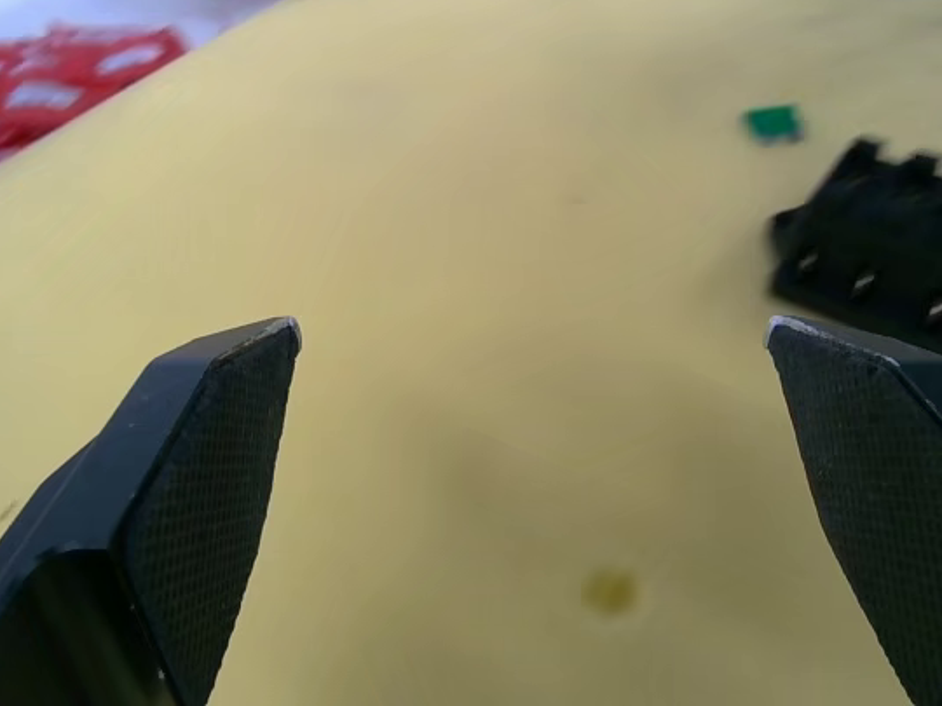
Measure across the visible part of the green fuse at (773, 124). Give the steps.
Physical size ≈ 1.9 cm
Endpoints: (749, 127), (802, 122)
Size in pixels = √((802 - 749)² + (127 - 122)²) = 53 px
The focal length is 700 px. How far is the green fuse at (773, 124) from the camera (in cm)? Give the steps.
Depth = focal length × physical size / size in pixels = 700 × 1.9 / 53 = 25.1 cm
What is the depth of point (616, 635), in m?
0.122
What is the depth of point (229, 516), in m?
0.073
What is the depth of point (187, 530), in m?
0.065
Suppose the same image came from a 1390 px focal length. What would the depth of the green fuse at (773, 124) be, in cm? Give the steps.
Depth = focal length × physical size / size in pixels = 1390 × 1.9 / 53 = 49.8 cm
